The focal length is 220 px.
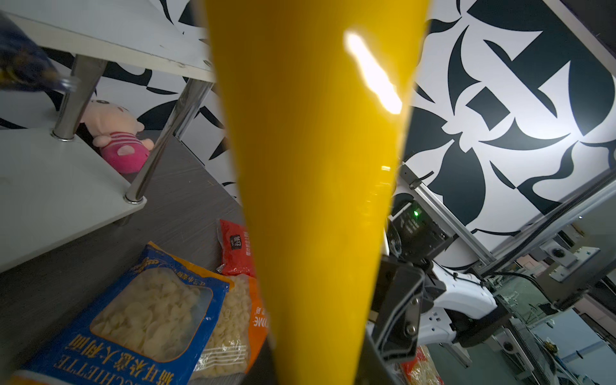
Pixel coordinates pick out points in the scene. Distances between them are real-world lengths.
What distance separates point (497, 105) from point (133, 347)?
878 millimetres

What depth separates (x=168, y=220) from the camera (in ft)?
1.651

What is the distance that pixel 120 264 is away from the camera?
15.05 inches

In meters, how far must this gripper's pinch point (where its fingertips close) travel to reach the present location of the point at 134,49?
0.260

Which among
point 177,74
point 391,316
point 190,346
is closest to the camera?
point 391,316

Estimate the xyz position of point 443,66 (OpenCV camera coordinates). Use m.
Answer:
(0.346, -0.296, 0.582)

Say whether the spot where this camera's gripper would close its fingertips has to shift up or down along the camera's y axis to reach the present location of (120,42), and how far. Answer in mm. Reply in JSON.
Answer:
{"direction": "up", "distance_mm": 168}

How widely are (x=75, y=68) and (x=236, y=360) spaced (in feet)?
1.709

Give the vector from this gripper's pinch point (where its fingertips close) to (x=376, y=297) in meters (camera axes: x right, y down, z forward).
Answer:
(0.056, 0.046, 0.102)

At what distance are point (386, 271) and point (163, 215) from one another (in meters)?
0.520

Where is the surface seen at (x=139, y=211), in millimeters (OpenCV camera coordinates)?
(-385, 56, 469)

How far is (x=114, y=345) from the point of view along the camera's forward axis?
0.906 feet

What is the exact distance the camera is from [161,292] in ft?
1.148

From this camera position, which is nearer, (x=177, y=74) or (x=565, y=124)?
(x=177, y=74)

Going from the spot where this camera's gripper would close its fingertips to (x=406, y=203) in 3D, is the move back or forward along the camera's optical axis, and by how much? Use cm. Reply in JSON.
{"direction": "forward", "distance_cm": 19.2}

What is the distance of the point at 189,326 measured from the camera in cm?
34.1

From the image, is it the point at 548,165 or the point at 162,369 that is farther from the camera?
the point at 548,165

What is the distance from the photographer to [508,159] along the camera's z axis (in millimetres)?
597

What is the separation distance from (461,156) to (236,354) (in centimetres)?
70.3

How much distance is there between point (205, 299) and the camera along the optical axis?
15.05 inches

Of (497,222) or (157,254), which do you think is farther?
(497,222)

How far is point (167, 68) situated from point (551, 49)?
2.691 ft

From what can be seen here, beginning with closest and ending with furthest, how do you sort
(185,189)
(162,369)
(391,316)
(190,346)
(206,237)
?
(391,316), (162,369), (190,346), (206,237), (185,189)

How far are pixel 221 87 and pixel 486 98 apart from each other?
731mm

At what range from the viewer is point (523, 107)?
0.565 meters

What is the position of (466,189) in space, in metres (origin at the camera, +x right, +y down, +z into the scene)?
(0.446, 0.014, 0.636)

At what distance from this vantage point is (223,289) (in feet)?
1.334
